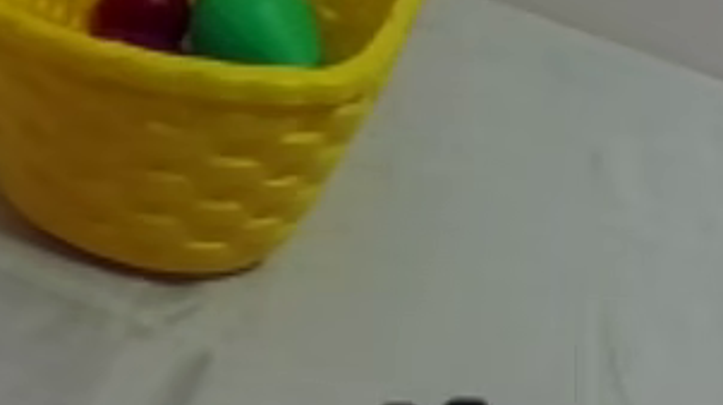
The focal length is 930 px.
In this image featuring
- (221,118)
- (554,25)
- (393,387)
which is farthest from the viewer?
(554,25)

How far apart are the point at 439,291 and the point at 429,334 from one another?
0.03 metres

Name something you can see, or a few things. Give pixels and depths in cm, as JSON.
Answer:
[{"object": "small red fruit", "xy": [140, 8], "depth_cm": 45.7}, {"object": "green fruit", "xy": [257, 17], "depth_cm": 44.6}]

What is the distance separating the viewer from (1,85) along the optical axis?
311 mm

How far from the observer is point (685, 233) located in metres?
0.48

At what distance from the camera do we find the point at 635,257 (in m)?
0.46

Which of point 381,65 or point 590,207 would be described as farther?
point 590,207

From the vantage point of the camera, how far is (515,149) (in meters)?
0.51

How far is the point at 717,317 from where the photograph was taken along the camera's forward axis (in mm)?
428

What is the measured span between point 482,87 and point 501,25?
0.307 feet

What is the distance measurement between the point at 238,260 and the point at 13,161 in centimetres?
9.8

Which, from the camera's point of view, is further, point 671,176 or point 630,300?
point 671,176

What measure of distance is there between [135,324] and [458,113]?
0.25 metres

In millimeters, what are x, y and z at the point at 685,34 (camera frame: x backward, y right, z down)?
(-642, 237, -123)

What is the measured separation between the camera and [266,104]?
0.31 m

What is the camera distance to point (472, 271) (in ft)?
1.39

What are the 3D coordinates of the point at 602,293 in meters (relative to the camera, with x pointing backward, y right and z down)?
(-0.428, 0.114, 0.043)

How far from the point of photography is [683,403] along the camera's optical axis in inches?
14.93
